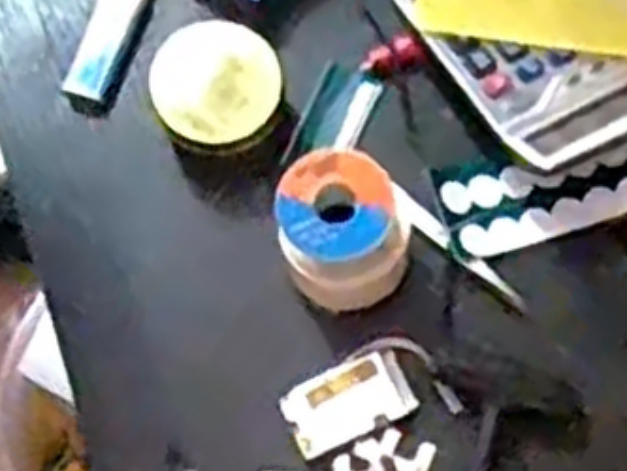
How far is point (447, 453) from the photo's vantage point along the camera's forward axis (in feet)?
1.97

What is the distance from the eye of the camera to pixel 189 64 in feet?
2.11

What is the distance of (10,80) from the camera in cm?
71.4

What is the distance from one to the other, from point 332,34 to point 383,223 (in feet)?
0.45

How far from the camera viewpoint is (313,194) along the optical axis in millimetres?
584

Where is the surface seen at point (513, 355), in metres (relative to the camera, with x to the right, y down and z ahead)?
(0.100, 0.060, 0.624)

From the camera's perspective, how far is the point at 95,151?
0.73m

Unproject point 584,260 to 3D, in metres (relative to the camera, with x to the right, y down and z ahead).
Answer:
(0.139, 0.013, 0.636)

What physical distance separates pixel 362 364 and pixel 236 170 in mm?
133

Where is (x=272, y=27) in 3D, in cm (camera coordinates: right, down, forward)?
(-2.1, -10.9, 67.0)

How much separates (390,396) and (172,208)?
193 millimetres

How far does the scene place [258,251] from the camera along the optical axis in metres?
0.72

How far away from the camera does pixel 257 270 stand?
0.73 m

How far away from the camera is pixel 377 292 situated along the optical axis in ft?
2.00

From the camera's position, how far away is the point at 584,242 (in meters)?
0.64

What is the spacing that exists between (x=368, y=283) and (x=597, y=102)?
152mm

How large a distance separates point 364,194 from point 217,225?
0.16m

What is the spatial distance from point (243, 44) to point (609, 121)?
0.19 m
